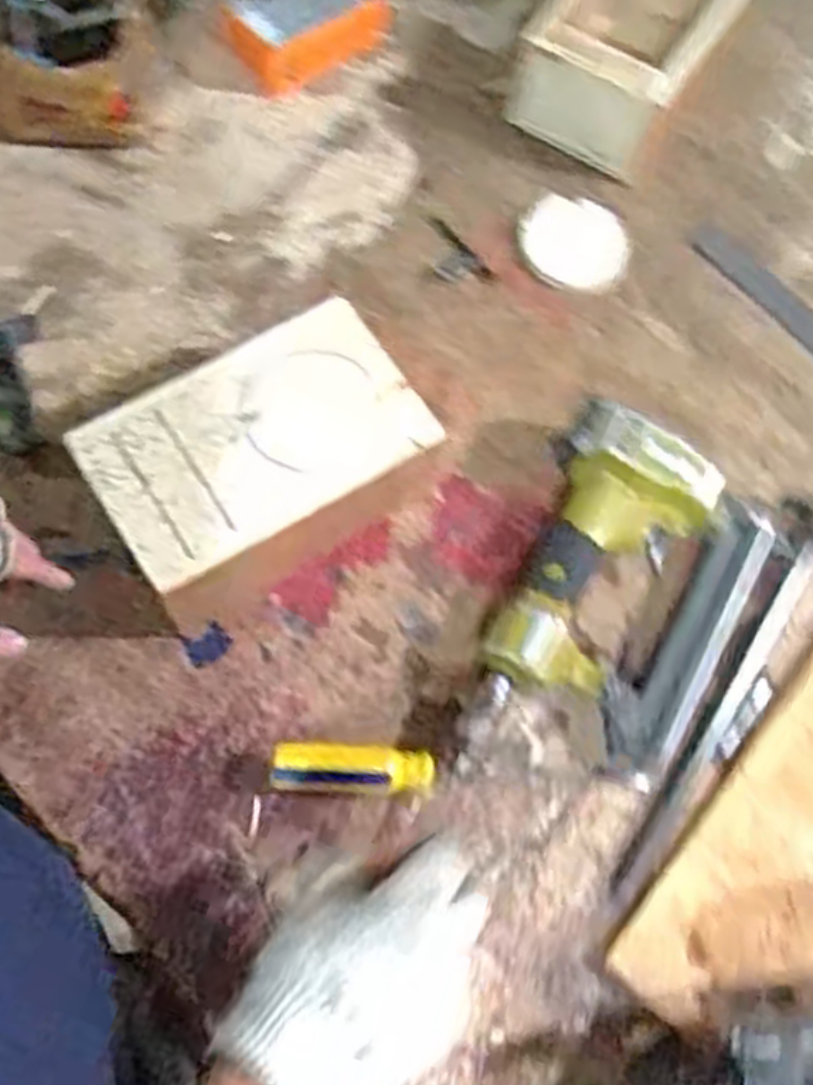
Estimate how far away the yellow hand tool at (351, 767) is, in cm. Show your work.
Edge pixels: (267, 765), (436, 769)
Real size parallel to the image plane: about 10.3 cm
Size in pixels = sqrt((436 - 267)^2 + (769 - 765)^2) = 169 px
Focal length: about 1040 px
Depth = focal length * real size / size in pixels = 1040 * 10.3 / 169 = 63.4 cm
